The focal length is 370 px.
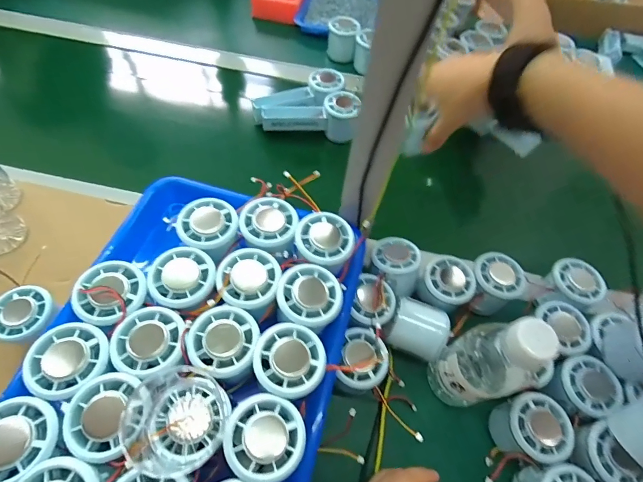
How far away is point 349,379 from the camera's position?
13.99 inches

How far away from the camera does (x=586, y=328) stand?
1.299 ft

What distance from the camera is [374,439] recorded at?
381mm

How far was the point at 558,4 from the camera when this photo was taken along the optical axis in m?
0.896

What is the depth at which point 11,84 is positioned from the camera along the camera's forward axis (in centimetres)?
106.5

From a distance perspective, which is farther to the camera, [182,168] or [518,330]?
[182,168]

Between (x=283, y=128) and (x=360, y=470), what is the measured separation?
1.524ft

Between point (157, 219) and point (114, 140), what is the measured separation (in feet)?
3.608

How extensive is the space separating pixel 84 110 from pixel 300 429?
1320 mm

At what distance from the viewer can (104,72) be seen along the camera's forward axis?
47.11 inches

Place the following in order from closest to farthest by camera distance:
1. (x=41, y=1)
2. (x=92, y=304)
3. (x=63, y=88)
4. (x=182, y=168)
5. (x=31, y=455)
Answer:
(x=31, y=455) → (x=92, y=304) → (x=41, y=1) → (x=63, y=88) → (x=182, y=168)

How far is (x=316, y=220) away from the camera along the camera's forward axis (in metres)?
0.370

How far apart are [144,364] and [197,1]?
0.875m

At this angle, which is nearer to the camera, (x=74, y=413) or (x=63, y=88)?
(x=74, y=413)

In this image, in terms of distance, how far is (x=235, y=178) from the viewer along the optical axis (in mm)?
1000

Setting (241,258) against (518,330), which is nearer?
(518,330)

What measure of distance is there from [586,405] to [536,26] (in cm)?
44.5

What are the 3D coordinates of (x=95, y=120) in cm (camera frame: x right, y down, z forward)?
(-74.8, -40.0, 124.5)

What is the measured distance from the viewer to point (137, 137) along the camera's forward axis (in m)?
1.333

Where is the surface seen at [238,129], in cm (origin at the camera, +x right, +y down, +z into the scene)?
(-21.8, -29.0, 97.6)

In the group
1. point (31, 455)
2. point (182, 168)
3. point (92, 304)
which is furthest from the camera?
point (182, 168)

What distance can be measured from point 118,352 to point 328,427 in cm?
21.2

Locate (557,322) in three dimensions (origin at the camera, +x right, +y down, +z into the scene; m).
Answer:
(0.253, 0.087, 0.397)
